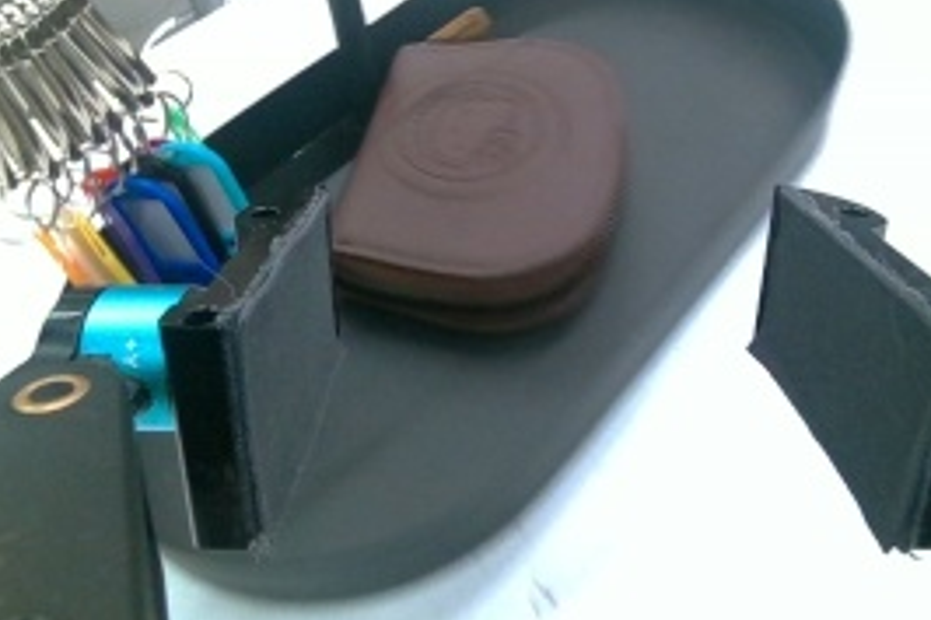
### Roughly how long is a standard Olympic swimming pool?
50 metres

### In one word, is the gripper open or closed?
Open

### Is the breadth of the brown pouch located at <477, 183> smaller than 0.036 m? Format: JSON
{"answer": false}

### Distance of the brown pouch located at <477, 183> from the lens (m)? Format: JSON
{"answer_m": 0.228}

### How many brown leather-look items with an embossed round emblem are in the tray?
Just one

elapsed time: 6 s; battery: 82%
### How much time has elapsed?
6 seconds

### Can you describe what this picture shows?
A gripper with two black jaws is held over a dark tray containing a brown leather-look case, with colourful key tags on metal rings off to the left.

